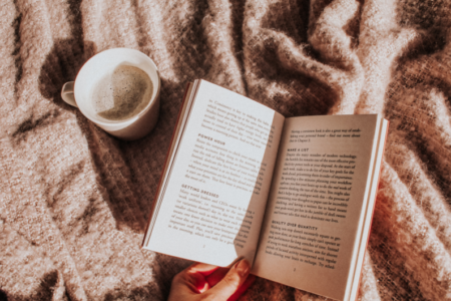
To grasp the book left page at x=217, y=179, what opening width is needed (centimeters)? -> 11.0 cm
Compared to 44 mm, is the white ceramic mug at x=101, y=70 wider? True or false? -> True
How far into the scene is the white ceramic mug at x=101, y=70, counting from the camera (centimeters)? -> 38.0 cm
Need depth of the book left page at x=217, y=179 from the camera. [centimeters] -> 34.9 cm
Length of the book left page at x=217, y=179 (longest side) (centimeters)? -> 18.3 cm
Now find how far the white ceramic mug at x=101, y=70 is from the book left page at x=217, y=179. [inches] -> 7.4 in
